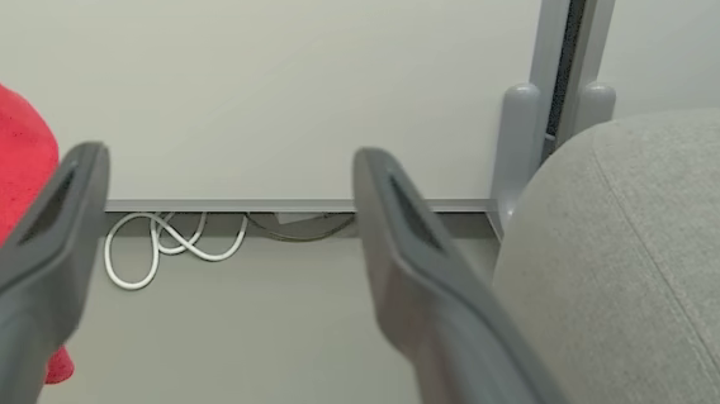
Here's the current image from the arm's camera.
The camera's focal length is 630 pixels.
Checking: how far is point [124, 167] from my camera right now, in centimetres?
approximately 77.7 cm
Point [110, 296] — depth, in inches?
approximately 30.4 in
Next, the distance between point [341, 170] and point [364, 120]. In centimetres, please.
approximately 7.6 cm
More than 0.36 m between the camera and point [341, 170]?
yes
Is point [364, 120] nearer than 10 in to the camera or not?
no
